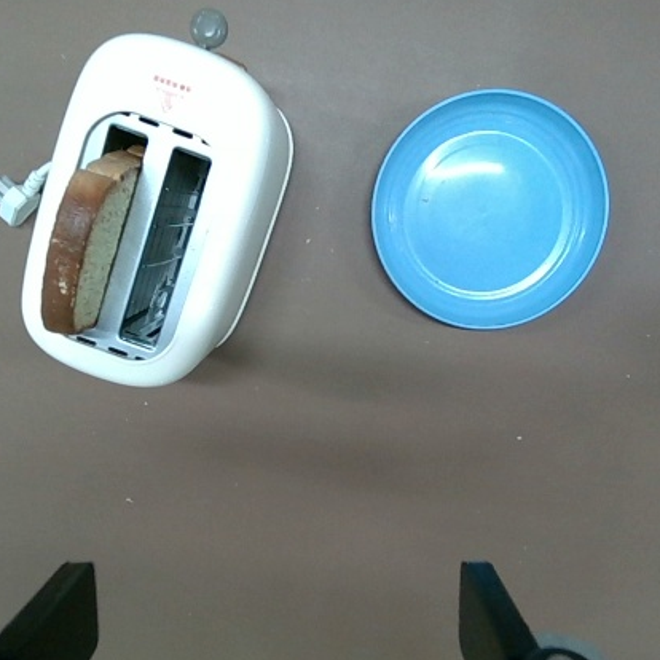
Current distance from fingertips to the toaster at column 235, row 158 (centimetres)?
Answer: The toaster at column 235, row 158 is 28.2 cm away.
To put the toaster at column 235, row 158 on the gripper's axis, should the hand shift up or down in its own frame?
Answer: The gripper should go up.
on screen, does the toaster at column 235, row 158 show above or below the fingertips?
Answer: The toaster at column 235, row 158 appears above the fingertips in the image.
